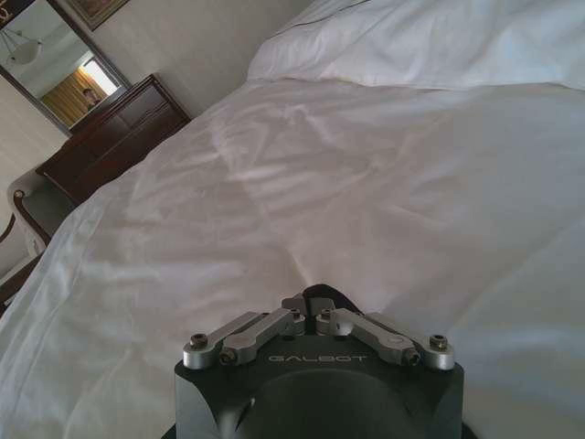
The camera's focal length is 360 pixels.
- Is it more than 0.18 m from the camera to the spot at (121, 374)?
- yes
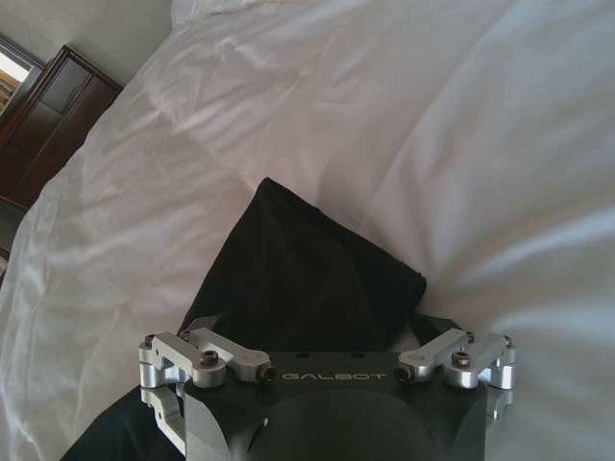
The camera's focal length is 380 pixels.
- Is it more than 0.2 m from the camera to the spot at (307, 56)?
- yes
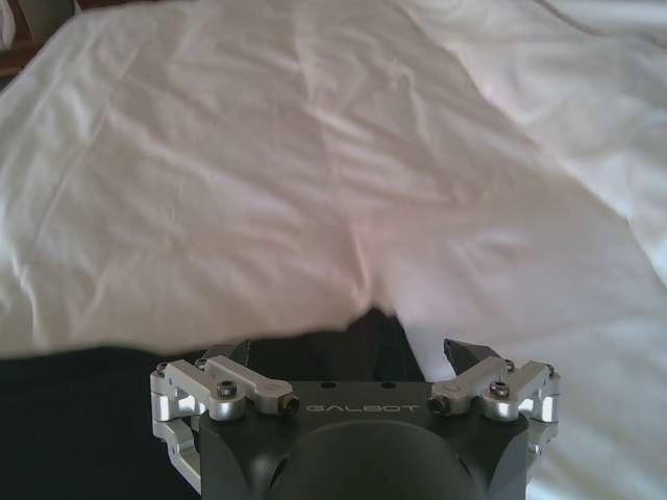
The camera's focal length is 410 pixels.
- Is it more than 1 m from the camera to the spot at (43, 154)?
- no
